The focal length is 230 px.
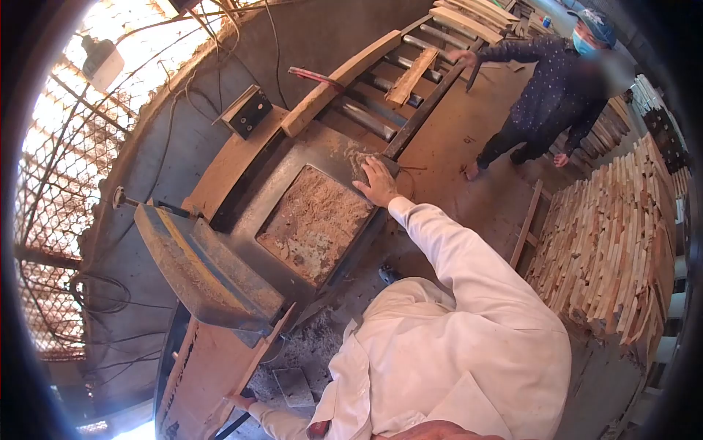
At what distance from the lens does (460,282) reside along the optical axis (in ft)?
1.086

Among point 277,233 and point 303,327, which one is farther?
point 303,327

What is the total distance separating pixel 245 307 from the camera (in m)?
0.452

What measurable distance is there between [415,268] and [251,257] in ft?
3.594

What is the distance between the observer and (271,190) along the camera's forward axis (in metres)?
0.710

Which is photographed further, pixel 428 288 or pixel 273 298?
pixel 428 288

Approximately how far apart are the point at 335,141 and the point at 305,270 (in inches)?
17.39

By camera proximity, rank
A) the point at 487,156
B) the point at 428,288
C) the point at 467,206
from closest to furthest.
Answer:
1. the point at 428,288
2. the point at 487,156
3. the point at 467,206

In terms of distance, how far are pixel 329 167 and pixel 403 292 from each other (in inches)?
17.83

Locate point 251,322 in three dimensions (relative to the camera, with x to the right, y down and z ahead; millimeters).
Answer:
(-247, 212, 447)

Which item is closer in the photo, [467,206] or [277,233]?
[277,233]

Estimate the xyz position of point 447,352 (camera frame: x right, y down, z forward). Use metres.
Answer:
(0.103, 0.140, 0.216)

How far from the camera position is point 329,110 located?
82.0cm

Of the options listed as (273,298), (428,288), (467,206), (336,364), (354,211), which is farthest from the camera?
(467,206)

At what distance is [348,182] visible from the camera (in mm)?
701

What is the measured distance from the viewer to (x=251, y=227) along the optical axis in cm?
69.3

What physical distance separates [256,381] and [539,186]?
299.0cm

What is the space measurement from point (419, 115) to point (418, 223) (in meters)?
0.496

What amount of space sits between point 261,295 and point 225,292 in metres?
0.095

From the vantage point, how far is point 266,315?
49.3cm

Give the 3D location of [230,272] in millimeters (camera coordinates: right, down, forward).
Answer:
(-335, 109, 516)

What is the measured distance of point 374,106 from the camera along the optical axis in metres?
0.773

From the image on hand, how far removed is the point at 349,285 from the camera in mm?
1505
